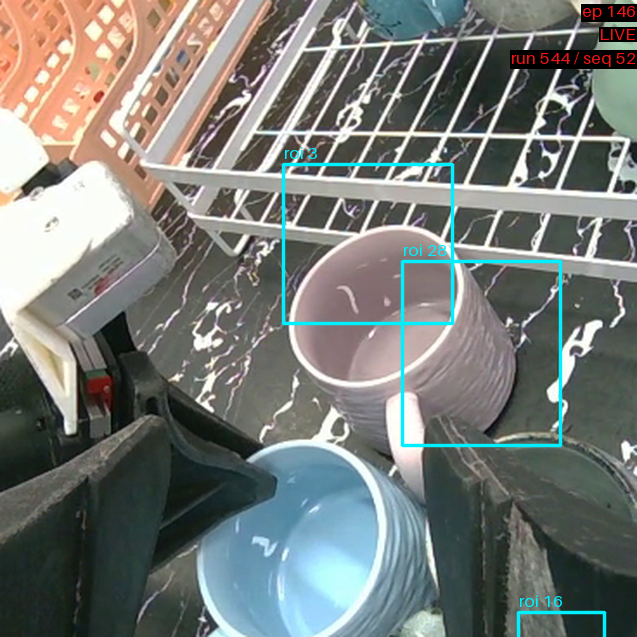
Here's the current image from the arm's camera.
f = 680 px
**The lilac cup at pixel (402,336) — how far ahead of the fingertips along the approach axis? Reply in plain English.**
18.3 centimetres from the fingertips.

